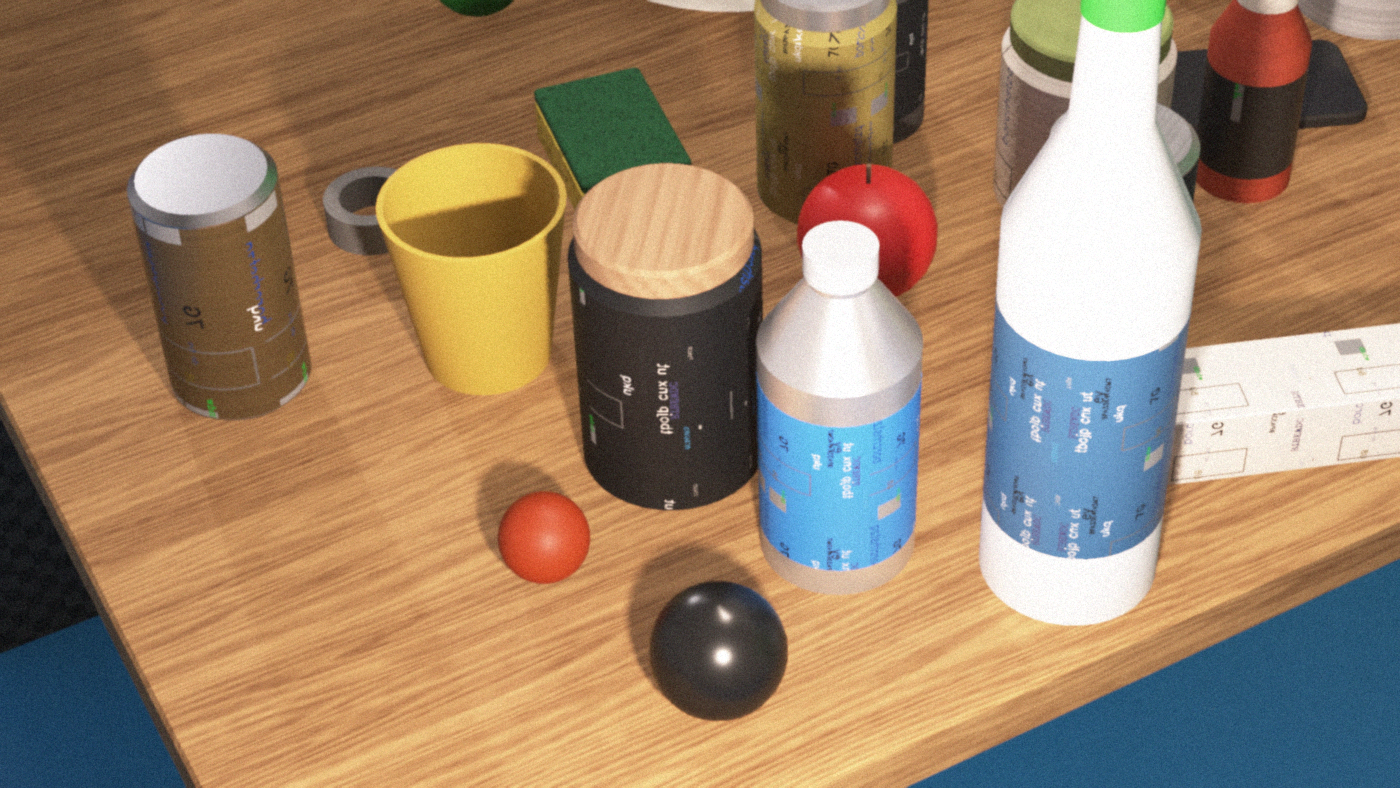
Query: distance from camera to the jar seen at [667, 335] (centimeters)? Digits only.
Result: 104.9
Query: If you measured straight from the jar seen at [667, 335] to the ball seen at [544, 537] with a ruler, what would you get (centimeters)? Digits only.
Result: 10.1
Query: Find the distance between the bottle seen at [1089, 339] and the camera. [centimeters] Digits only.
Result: 96.2
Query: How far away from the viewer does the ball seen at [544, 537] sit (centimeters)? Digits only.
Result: 106.9
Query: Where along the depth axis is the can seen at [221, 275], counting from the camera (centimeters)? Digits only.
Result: 111.5
